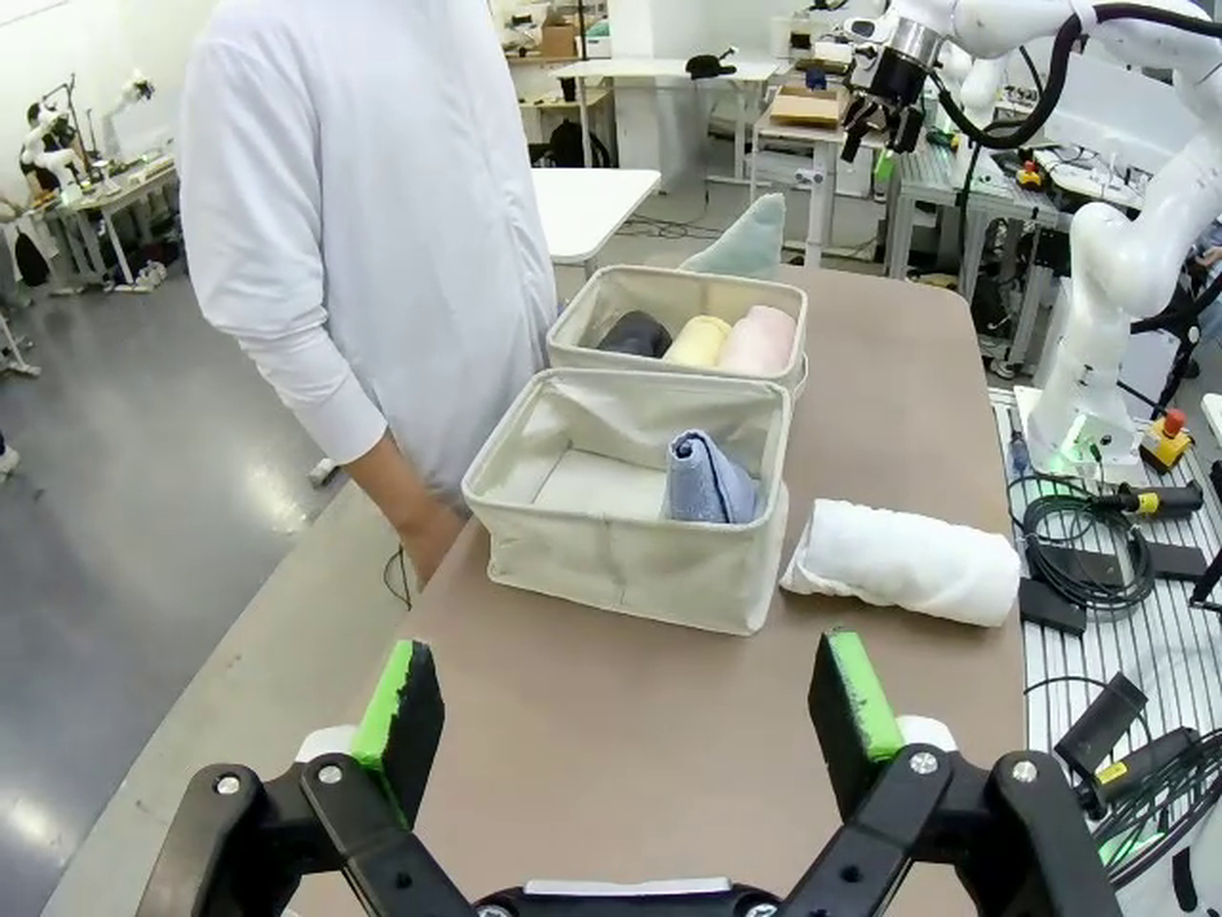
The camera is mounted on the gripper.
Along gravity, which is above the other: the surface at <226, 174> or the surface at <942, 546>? The surface at <226, 174>.
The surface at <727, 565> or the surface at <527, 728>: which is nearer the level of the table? The surface at <527, 728>.
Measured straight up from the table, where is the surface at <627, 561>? Approx. 7.5 centimetres.
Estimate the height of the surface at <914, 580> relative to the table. Approx. 6.1 centimetres.
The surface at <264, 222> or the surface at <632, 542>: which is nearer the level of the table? The surface at <632, 542>.
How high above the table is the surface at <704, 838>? Approx. 0.0 centimetres.
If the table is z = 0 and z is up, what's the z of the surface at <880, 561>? Approx. 6.9 centimetres.
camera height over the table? Approx. 53.3 centimetres.
